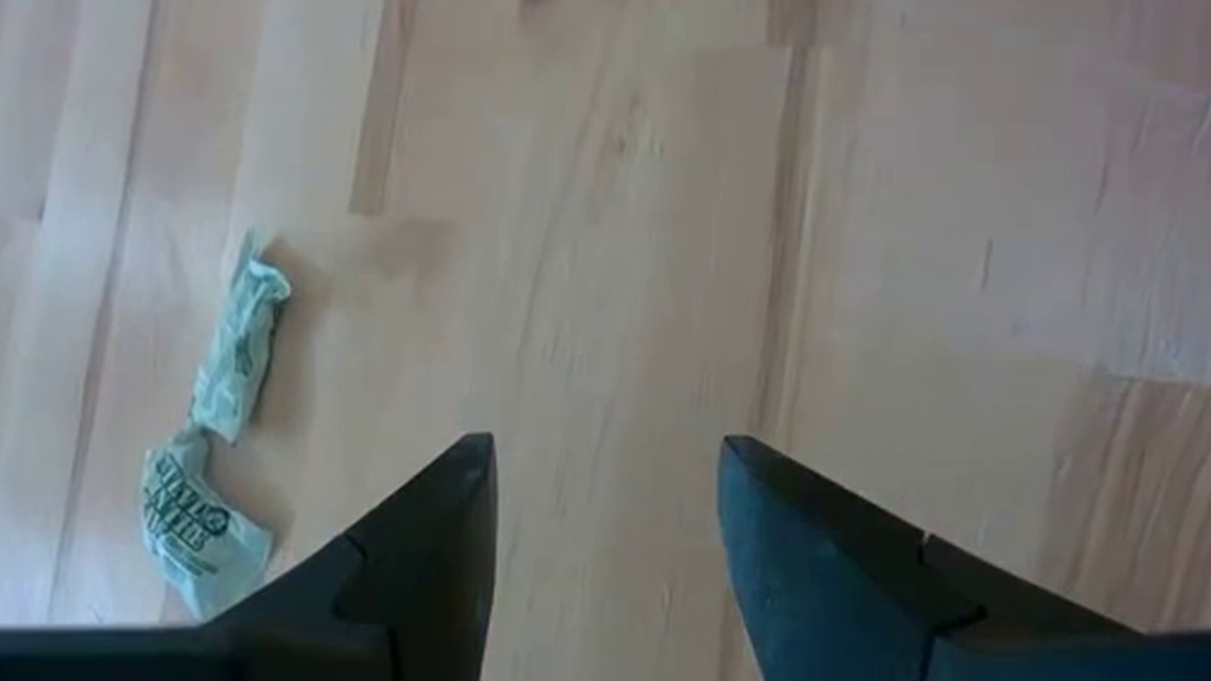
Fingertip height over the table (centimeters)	7
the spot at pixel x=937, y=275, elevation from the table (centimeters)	0
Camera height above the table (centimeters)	18
